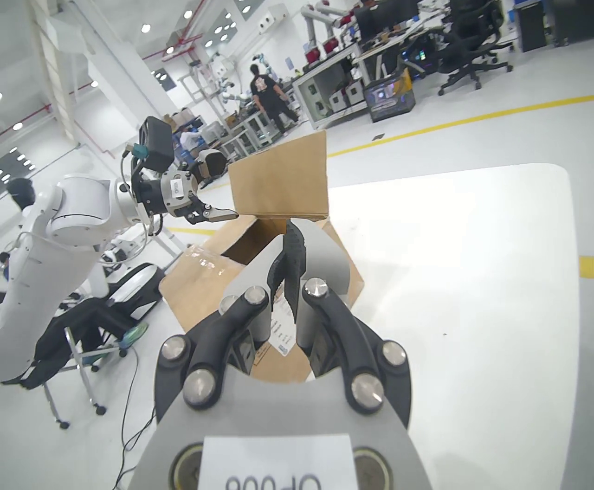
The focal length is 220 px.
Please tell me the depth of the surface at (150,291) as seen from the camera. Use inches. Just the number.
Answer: 83.2
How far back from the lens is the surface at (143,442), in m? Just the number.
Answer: 1.110
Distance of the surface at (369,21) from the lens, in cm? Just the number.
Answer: 259.8
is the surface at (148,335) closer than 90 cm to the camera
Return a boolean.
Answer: false
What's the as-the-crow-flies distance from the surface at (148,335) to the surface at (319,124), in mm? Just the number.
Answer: 3717
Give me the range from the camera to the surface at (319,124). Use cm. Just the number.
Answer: 365.9
